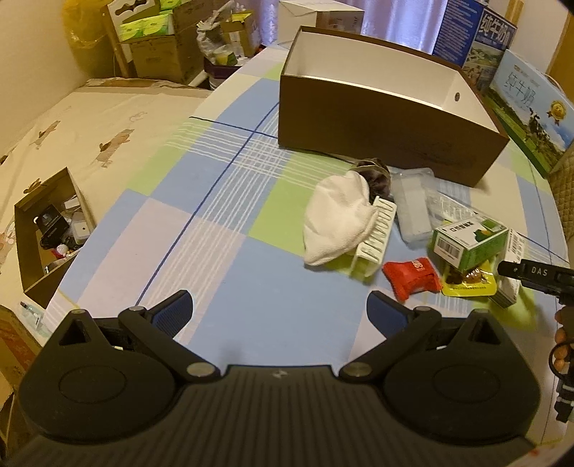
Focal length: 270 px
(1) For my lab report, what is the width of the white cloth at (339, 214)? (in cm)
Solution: ~7.4 cm
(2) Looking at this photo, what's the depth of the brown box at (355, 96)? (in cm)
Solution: ~28.5 cm
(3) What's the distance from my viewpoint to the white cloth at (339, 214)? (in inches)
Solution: ~10.1 in
